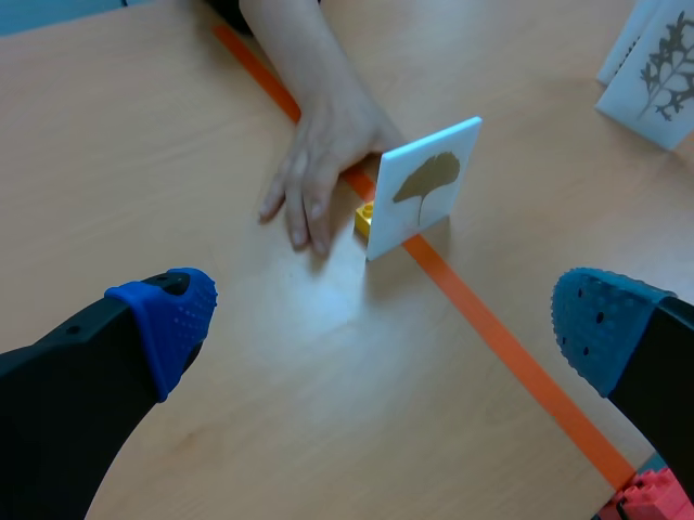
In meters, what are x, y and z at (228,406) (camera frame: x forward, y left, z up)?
(0.277, 0.080, -0.090)

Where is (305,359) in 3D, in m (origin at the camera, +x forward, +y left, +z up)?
(0.295, 0.032, -0.063)

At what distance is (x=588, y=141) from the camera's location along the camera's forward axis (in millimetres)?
433

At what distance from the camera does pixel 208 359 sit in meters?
0.292

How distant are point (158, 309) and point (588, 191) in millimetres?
412

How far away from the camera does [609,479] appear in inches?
10.39

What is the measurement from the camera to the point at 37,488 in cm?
6.3

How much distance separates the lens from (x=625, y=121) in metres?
0.453

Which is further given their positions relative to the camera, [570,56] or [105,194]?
[570,56]

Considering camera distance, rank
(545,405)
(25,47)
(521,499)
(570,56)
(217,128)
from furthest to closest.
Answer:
(570,56) > (25,47) > (217,128) > (545,405) > (521,499)

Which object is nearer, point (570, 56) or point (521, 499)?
point (521, 499)

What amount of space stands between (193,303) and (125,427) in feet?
0.094

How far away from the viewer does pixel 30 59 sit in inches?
17.67

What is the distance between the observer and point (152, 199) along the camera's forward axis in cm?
36.1

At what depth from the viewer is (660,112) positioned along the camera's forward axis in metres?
0.429

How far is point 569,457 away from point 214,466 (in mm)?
223

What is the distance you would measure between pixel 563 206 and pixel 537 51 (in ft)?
0.807

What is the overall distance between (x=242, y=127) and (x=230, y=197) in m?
0.089

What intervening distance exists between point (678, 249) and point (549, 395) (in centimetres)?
19.5

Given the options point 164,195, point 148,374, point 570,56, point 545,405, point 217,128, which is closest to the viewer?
point 148,374

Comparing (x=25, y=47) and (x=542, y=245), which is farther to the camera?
(x=25, y=47)

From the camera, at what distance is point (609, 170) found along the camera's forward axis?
41.2 centimetres

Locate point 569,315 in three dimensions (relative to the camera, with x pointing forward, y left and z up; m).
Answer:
(0.102, -0.052, -0.011)
